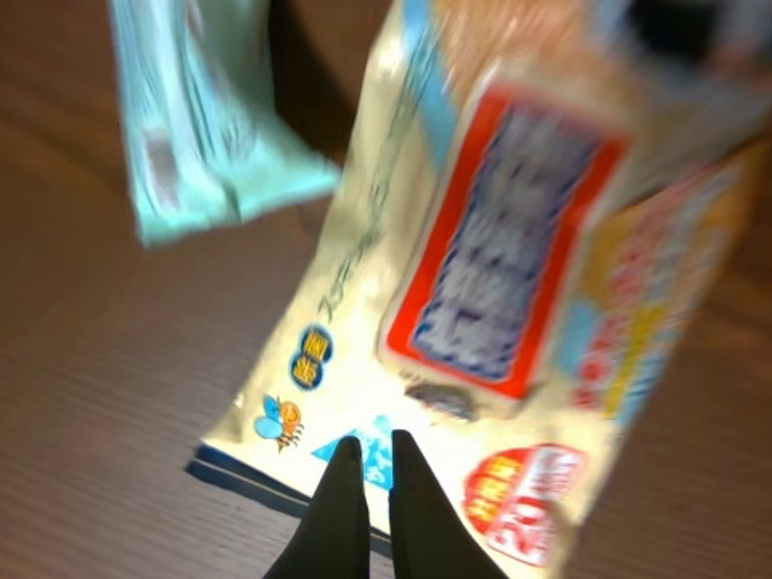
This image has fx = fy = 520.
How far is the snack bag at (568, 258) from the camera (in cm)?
18.2
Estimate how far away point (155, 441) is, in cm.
21.4
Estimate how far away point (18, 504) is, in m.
0.226
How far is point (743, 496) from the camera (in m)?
0.183
